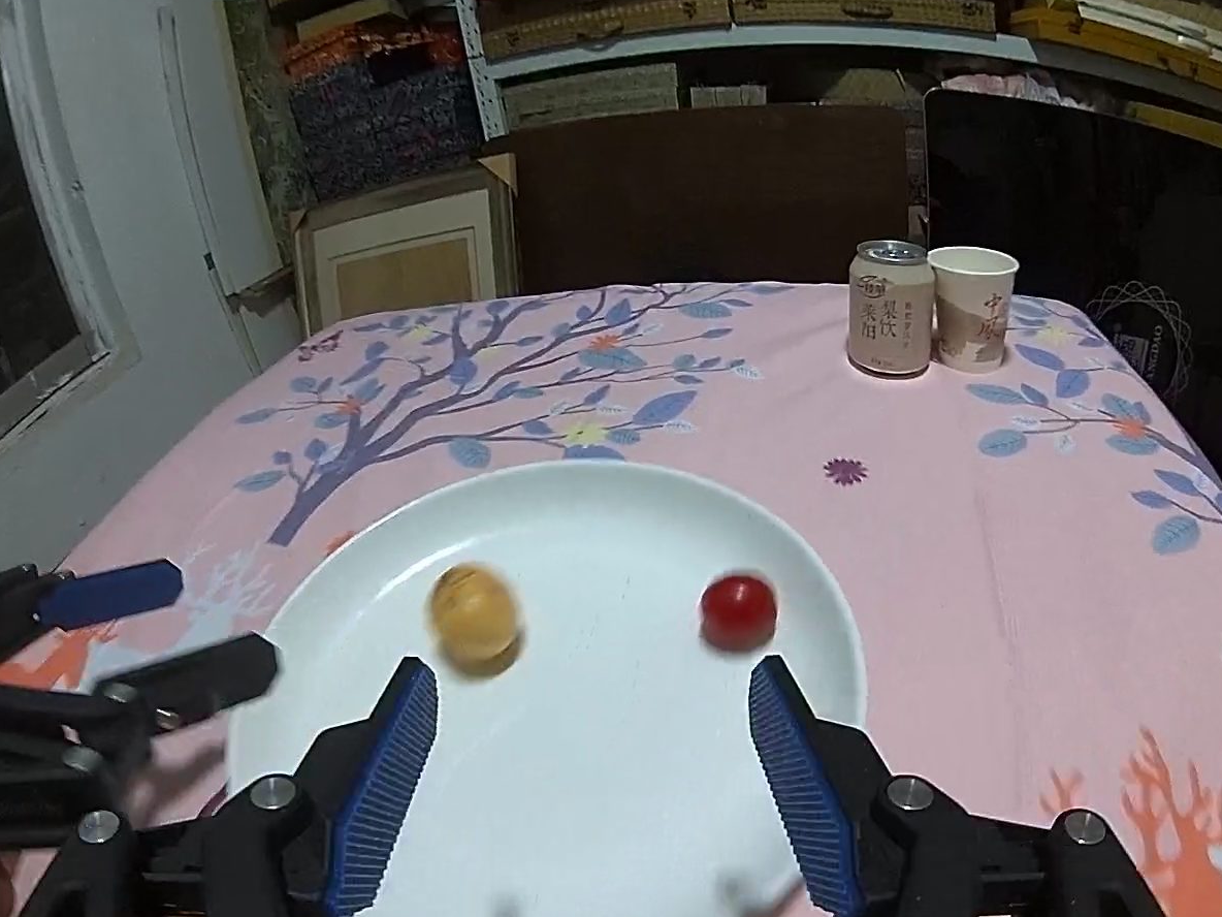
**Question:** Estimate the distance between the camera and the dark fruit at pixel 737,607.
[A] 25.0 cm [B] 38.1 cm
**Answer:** [A]

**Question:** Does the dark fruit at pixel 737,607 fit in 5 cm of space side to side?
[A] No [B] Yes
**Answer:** [B]

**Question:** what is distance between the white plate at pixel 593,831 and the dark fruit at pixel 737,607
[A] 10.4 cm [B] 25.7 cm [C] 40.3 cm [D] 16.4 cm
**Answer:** [A]

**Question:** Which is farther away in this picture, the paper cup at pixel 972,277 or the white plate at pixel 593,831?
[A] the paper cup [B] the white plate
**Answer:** [A]

